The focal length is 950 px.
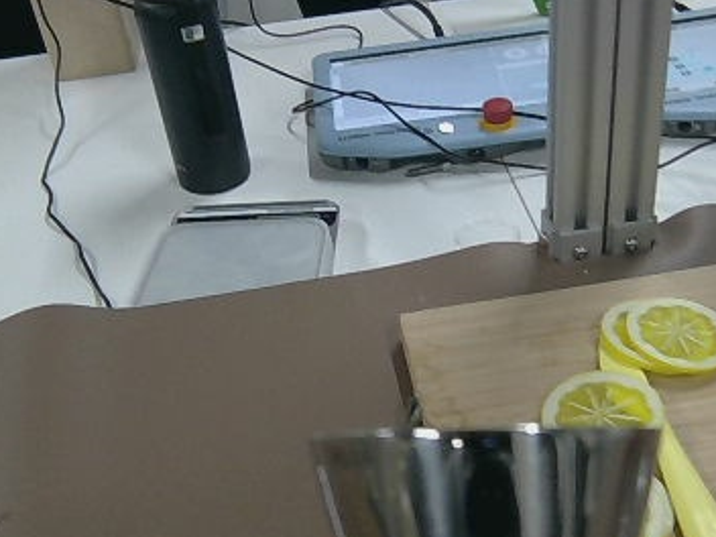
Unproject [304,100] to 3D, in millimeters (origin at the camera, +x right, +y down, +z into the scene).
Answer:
(-59, -184, 1045)

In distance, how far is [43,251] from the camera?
86.2 cm

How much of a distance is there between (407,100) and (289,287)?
412mm

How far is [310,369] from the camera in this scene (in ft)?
1.774

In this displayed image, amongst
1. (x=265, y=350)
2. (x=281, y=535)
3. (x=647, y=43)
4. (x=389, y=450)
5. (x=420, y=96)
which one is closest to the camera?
(x=389, y=450)

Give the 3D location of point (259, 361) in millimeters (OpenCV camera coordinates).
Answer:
(-57, 54, 552)

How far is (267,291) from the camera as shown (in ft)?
1.973

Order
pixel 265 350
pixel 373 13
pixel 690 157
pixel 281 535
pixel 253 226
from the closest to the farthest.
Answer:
pixel 281 535
pixel 265 350
pixel 253 226
pixel 690 157
pixel 373 13

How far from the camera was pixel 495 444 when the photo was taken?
11.8 cm

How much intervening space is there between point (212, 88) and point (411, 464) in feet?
2.499

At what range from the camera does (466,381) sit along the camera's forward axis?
49.5cm

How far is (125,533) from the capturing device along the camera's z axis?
46.3cm

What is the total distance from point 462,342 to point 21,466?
0.242 metres

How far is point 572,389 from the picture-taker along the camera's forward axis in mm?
474

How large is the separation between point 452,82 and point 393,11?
28.4cm

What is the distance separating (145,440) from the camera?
0.511 m

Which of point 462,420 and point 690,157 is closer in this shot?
point 462,420

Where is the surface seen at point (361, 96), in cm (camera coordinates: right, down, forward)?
(0.4, -17.5, 96.8)

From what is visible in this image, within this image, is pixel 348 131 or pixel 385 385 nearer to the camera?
pixel 385 385

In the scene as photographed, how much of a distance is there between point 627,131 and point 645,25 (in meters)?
0.063

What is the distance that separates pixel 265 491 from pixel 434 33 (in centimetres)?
79.9

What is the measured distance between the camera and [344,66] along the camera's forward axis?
1041mm

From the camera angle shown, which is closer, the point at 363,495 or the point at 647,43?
the point at 363,495
